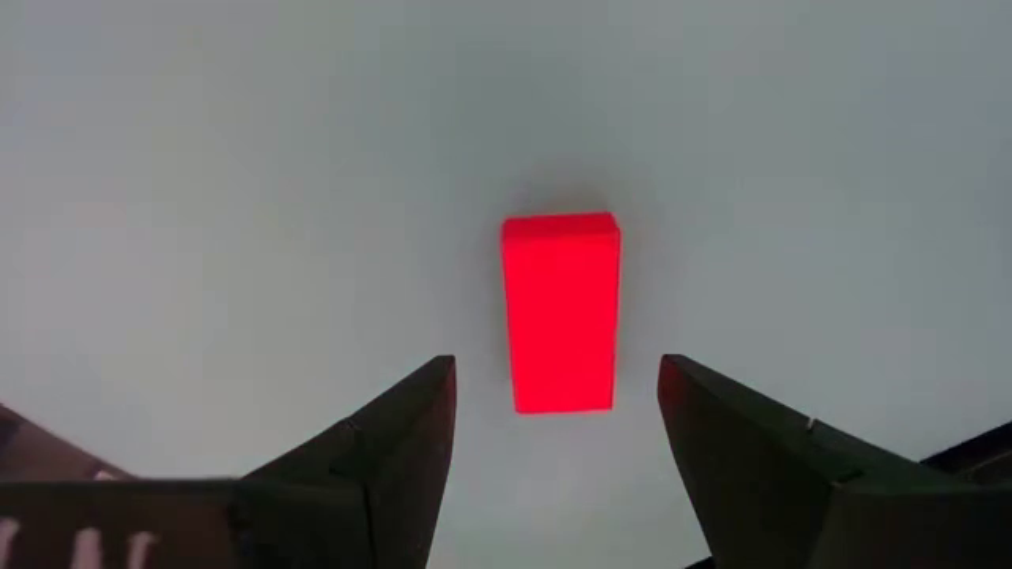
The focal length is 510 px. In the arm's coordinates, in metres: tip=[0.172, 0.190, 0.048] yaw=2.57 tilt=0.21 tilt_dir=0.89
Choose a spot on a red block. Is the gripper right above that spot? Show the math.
Red block: pixel (560, 247)
Where the gripper would land: (551, 292)
Gap right in the picture ~ 0.002 m
Gap up in the picture ~ 0.013 m
Picture right, in the arm's axes = (cos(yaw), sin(yaw)) = (cos(2.57), sin(2.57)) = (-0.841, 0.541)
Picture up, in the arm's axes = (-sin(yaw), cos(yaw)) = (-0.541, -0.841)
Move = gap right * picture right + gap up * picture up = 0.002 * (-0.841, 0.541) + 0.013 * (-0.541, -0.841) = (-0.009, -0.010) m
Goal = tip + move = (0.172, 0.190) + (-0.009, -0.010) = (0.163, 0.180) m
Distance to move = sqrt((-0.009)**2 + (-0.010)**2) = 0.013 m
Lined up (within 0.02 m)? 0.013 < 0.02, so yes
